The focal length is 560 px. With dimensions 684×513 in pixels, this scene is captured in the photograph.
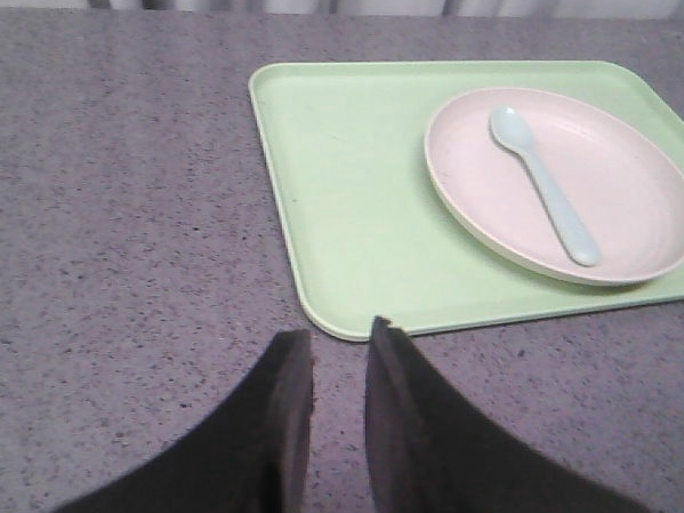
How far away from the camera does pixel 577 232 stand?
0.391 m

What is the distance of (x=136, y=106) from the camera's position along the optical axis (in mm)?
428

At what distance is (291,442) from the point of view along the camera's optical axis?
3.66 inches

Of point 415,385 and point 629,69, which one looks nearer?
point 415,385

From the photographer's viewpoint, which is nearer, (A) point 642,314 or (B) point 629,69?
(A) point 642,314

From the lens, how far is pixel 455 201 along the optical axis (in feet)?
1.199

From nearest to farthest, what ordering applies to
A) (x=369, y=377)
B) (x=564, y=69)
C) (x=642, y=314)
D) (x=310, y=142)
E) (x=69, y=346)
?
(x=369, y=377), (x=69, y=346), (x=642, y=314), (x=310, y=142), (x=564, y=69)

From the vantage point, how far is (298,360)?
10.6 cm

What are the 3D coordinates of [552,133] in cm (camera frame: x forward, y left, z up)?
(46.9, -17.6, 10.3)

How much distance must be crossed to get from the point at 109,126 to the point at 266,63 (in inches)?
6.04

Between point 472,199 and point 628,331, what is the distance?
0.133 metres

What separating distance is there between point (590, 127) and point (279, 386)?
1.473 feet

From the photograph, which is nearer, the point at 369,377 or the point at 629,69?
the point at 369,377

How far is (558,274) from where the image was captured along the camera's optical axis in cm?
34.8

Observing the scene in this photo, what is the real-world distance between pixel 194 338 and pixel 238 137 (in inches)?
6.93

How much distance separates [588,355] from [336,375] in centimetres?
15.6

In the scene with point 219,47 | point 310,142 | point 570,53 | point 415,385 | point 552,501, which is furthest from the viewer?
point 570,53

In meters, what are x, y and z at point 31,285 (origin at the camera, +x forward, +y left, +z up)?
(0.318, 0.175, -0.016)

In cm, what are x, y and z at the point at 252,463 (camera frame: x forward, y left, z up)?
(6.9, 1.1, -2.5)

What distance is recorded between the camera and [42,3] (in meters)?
0.492

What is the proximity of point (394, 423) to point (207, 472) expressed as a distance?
0.032 metres

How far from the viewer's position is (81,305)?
1.034 feet

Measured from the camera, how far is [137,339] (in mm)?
307
